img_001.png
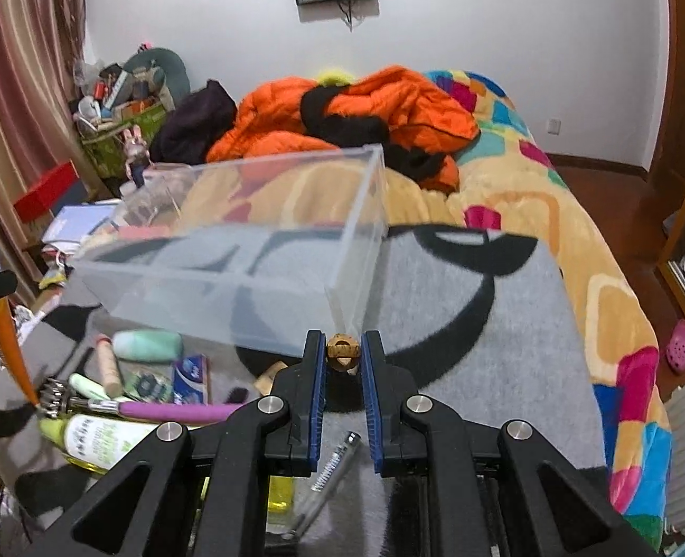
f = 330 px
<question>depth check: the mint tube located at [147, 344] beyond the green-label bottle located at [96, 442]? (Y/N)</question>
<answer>Y</answer>
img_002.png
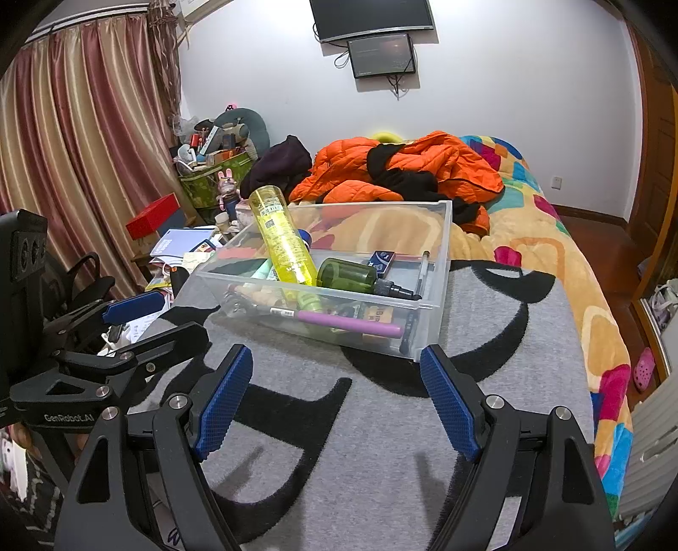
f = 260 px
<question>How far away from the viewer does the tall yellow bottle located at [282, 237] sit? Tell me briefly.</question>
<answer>About 29.2 cm from the camera.</answer>
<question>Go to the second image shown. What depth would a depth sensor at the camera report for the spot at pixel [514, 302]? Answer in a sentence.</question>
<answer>It's roughly 21.7 cm from the lens.</answer>
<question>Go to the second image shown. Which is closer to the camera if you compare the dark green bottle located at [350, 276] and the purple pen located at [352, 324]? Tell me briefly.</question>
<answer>The purple pen, it seems.</answer>
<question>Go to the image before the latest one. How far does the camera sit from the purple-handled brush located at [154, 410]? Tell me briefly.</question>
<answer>16.5 cm from the camera.</answer>
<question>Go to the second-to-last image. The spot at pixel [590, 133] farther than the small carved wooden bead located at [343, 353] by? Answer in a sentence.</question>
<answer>I'd say 136.1 cm.</answer>
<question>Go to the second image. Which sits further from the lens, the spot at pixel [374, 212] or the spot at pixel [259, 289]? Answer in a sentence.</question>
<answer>The spot at pixel [374, 212] is the farther one.</answer>
